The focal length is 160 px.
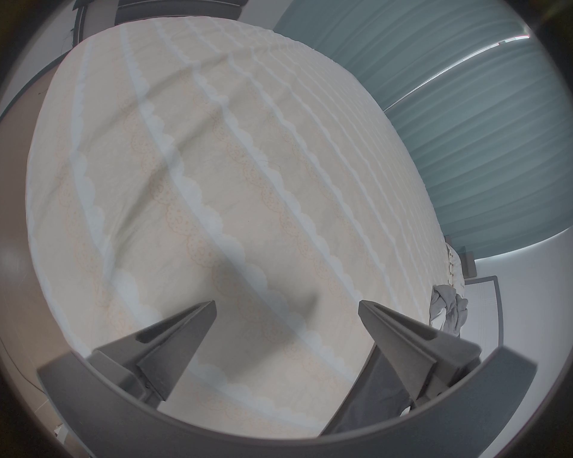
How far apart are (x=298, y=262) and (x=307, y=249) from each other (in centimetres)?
1.7

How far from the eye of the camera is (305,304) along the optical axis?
0.14 meters

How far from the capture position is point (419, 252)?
1.215ft

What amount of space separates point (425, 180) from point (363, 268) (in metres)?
1.51

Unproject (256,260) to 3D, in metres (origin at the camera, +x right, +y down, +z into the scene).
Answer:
(-0.025, 0.026, 0.123)

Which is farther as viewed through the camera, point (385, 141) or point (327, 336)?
point (385, 141)

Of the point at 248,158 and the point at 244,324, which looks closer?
the point at 244,324

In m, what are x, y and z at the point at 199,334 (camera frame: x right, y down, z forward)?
(-0.047, 0.057, 0.067)

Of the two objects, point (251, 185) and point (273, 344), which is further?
point (251, 185)

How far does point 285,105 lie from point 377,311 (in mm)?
266

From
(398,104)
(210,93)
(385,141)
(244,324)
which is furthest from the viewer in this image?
(398,104)

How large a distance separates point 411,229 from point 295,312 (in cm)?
41.8

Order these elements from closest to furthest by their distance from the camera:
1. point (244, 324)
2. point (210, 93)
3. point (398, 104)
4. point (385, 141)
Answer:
point (244, 324) → point (210, 93) → point (385, 141) → point (398, 104)

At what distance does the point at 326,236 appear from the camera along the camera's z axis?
171 mm

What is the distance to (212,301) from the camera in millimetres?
87

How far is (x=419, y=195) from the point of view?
58.2cm

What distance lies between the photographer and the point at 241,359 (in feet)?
0.31

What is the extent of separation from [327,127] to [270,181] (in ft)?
0.60

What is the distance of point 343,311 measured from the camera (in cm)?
15.9

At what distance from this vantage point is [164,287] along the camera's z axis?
83 mm

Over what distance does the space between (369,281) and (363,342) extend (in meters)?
0.08

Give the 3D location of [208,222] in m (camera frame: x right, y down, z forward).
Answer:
(-0.059, -0.005, 0.111)

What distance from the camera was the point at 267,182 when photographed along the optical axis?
0.15 meters
